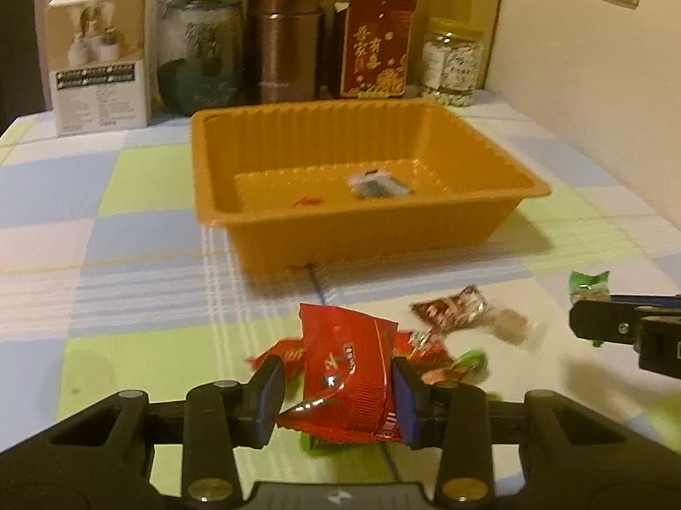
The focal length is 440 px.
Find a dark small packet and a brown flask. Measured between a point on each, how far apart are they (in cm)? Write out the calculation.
Dark small packet: at (379, 185), depth ≈ 38.3 cm
Brown flask: at (286, 37), depth ≈ 53.0 cm
Gap across the image ≈ 25.6 cm
Depth gap = 53.0 - 38.3 = 14.7 cm
Distance = √(gap across the image² + depth gap²) = √(25.6² + 14.7²) = 29.5 cm
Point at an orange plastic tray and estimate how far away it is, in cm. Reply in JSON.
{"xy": [256, 241], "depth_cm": 28.0}
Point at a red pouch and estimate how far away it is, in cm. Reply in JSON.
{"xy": [376, 46], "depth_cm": 57.8}
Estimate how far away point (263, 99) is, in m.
0.580
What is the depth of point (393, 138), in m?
0.463
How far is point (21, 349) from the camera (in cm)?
22.6
